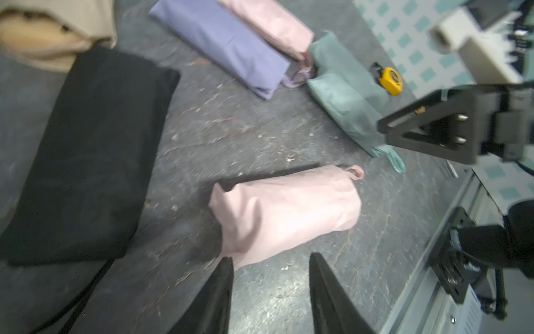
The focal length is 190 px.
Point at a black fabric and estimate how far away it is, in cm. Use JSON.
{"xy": [75, 220], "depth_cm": 11.1}
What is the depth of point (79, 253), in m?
0.109
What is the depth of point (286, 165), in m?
0.241
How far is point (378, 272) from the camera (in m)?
0.242
